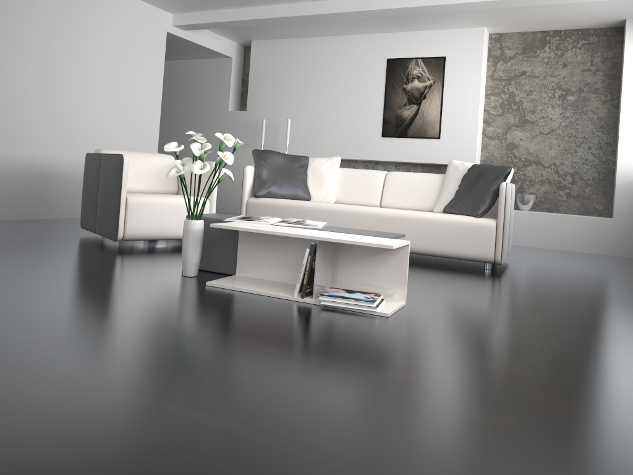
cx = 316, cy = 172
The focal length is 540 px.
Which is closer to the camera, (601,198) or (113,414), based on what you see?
(113,414)

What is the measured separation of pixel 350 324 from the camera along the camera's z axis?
223cm

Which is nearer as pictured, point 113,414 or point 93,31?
point 113,414

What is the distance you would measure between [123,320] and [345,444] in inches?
45.3

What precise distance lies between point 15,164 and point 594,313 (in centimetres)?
484

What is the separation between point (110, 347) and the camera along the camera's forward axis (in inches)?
68.5

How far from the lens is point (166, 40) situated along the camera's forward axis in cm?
718

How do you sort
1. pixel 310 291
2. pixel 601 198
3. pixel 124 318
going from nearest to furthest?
pixel 124 318
pixel 310 291
pixel 601 198

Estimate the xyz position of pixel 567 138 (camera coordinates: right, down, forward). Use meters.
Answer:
(2.86, -0.39, 6.21)

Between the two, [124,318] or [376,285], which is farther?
[376,285]

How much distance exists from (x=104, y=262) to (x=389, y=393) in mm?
2244

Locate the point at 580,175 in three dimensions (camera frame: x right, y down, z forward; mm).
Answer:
(2975, 36, 6128)

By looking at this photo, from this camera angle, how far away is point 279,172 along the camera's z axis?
4.97 meters

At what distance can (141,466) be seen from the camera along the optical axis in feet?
3.49

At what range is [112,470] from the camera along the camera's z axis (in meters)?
1.04

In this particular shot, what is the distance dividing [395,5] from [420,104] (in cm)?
154

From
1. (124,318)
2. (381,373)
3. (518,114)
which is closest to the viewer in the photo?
(381,373)

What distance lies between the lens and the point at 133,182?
438cm

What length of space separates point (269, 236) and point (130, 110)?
395 centimetres

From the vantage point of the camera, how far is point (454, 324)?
7.71ft

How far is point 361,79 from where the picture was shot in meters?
7.06

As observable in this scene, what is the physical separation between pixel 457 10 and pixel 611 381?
4.36 meters

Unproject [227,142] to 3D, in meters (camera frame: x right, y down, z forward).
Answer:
(-0.47, -0.16, 2.87)
